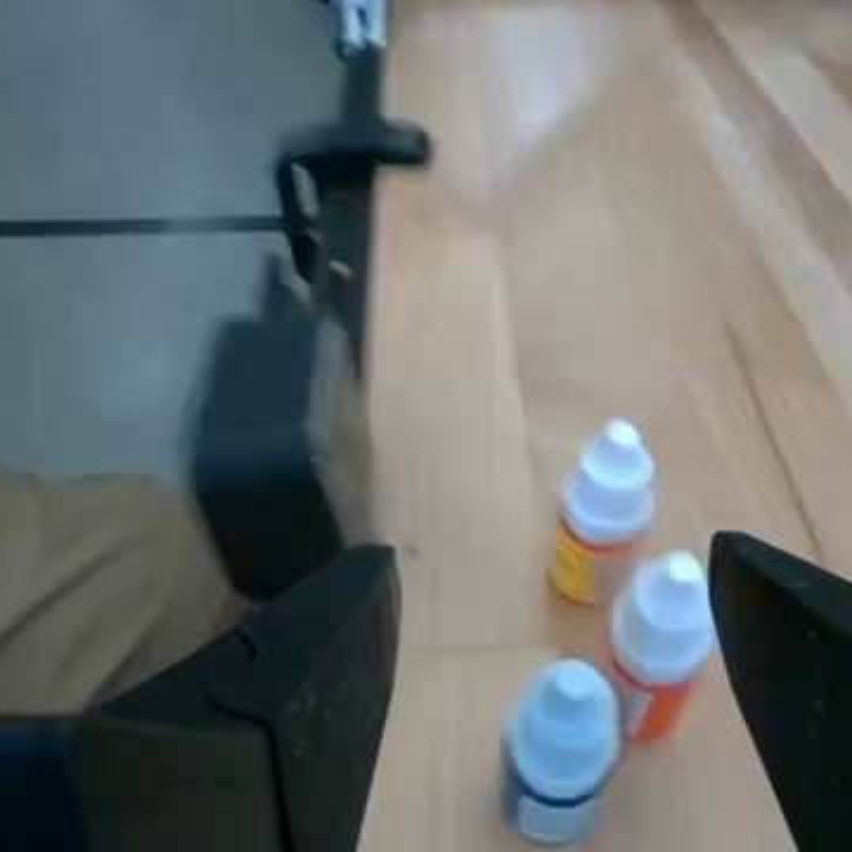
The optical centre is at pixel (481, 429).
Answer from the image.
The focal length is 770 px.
Can you work out the 3D position of the white-capped bottle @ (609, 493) relative to the camera? Please use x forward, y right, z down and give the numbers in mm. -> (149, 24, 12)
